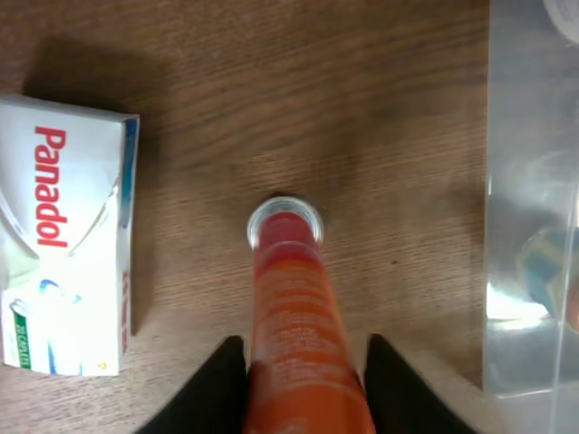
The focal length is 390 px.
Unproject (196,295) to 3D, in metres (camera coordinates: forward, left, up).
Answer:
(0.207, 0.048, -0.041)

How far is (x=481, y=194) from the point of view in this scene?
0.633ft

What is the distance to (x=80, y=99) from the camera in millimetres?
173

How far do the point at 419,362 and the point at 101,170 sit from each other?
19.5 centimetres

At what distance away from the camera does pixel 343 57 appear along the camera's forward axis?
0.170 m

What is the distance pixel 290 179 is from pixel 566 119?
137mm

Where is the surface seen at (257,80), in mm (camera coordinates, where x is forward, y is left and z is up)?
(173, 14, 60)

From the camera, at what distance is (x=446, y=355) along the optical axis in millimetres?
225

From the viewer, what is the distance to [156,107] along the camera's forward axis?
176mm

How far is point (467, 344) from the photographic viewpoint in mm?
223

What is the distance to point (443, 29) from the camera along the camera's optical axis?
0.549 feet

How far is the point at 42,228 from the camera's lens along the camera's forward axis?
160 millimetres

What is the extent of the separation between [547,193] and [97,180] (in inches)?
8.29

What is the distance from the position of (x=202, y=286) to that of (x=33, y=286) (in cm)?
7.3

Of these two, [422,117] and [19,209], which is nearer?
[19,209]

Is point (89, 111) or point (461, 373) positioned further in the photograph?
point (461, 373)

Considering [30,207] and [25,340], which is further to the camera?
[25,340]

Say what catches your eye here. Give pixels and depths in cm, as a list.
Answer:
- container [550,157]: 18.7 cm
- orange tube [284,277]: 12.2 cm
- white box [56,235]: 16.2 cm
